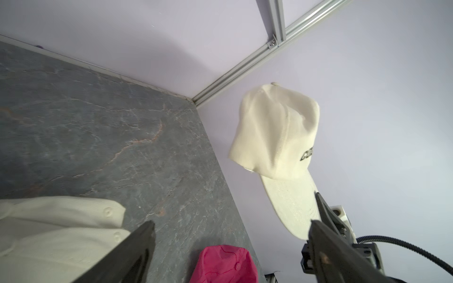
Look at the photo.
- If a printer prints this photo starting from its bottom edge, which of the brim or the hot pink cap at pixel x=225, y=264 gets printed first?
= the hot pink cap
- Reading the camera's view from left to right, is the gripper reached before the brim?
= yes
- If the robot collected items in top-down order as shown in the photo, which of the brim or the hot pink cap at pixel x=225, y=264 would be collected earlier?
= the brim
